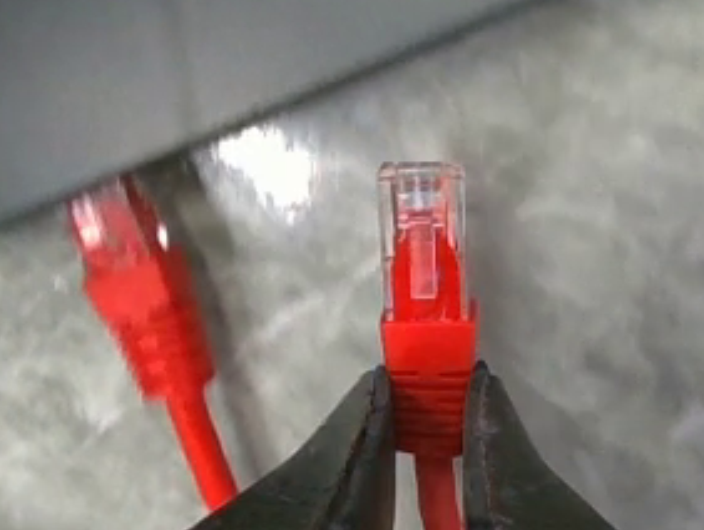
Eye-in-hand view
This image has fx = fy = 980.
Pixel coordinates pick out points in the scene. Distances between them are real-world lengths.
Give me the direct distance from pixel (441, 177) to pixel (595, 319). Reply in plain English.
approx 1.6 in
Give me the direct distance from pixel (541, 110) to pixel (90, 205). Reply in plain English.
approx 2.7 in
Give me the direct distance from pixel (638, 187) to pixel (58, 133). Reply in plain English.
approx 3.3 in
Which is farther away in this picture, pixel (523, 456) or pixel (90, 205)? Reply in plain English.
Pixel (90, 205) sits farther back.
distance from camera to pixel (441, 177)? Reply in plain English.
About 5.1 in.
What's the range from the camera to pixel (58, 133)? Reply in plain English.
5.4 in from the camera.
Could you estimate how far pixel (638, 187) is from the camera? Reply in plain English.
Somewhere near 5.8 in.
